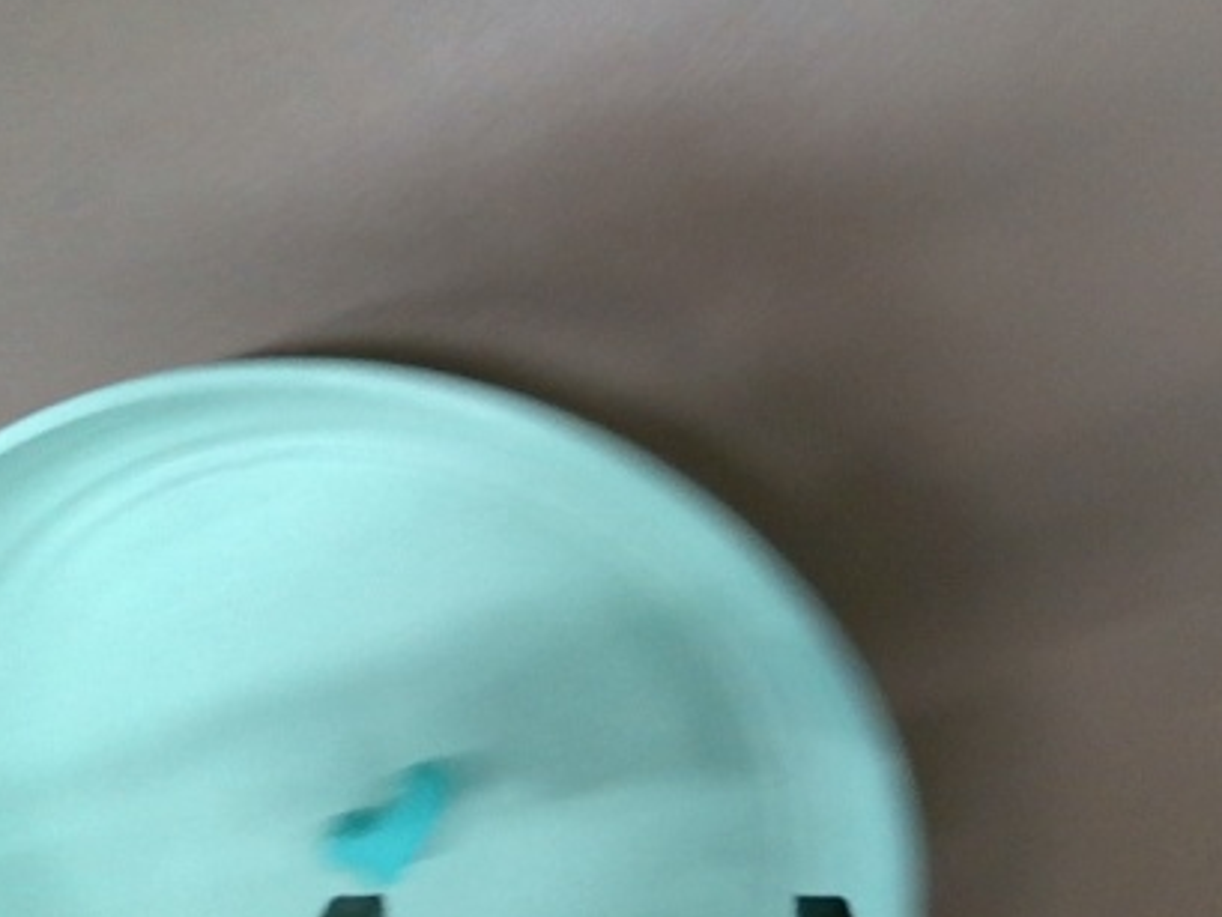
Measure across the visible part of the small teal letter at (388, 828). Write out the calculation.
Physical size ≈ 3.0 cm
Endpoints: (346, 870), (454, 763)
Apparent size = √((454 − 346)² + (870 − 763)²) = 152 px
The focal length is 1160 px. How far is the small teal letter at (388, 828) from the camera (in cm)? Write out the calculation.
Depth = focal length × physical size ÷ apparent size = 1160 × 3.0 ÷ 152 = 22.9 cm
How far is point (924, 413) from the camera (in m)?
0.196
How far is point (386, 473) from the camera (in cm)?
18.9
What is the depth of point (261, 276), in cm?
19.1
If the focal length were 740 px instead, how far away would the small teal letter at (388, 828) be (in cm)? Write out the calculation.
Depth = focal length × physical size ÷ apparent size = 740 × 3.0 ÷ 152 = 14.6 cm
